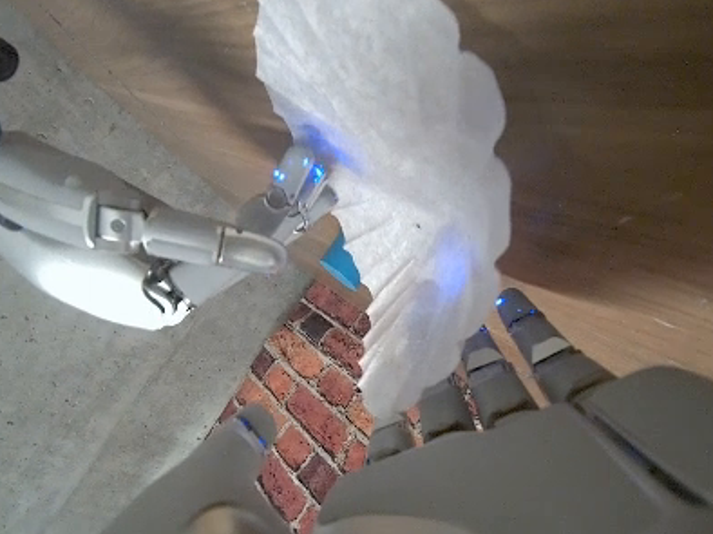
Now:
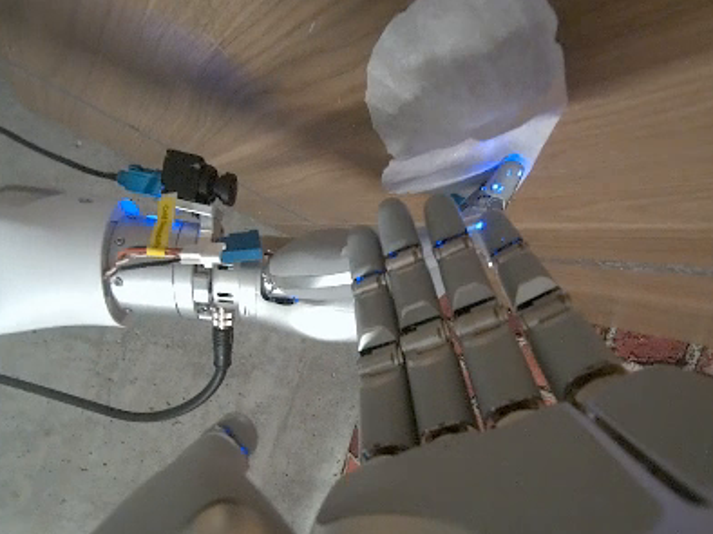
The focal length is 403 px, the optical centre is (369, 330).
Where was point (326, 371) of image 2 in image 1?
[217, 337]
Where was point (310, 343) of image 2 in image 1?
[209, 304]
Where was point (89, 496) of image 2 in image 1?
out of view
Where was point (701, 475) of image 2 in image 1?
on the gripper
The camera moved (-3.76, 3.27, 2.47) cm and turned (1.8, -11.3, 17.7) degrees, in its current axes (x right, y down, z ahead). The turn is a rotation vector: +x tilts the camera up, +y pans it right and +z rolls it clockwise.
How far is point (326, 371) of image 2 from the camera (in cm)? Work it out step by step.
Match in image 1: (217, 337)
Lens distortion: small
Corrected for the turn = (217, 337) rotated by (-1.8, 11.3, -17.7) degrees = (312, 381)
Shift in x = 312 − 326 = -14 px
Pixels from centre = 312 − 369 = -57 px
Depth = (focal length × move right − pixels from centre × move ahead) / shift = (403 × (-3.76) − (-57) × 2.47) / (-14) = (-1515.28 − (-140.79)) / (-14) = -1374.49 / (-14) = 98.2 cm
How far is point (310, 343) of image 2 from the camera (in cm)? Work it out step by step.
Match in image 1: (209, 304)
Lens distortion: small
Corrected for the turn = (209, 304) rotated by (-1.8, 11.3, -17.7) degrees = (296, 353)
Shift in x = 296 − 310 = -14 px
Pixels from centre = 296 − 369 = -73 px
Depth = (focal length × move right − pixels from centre × move ahead) / shift = (403 × (-3.76) − (-73) × 2.47) / (-14) = (-1515.28 − (-180.31)) / (-14) = -1334.97 / (-14) = 95.4 cm
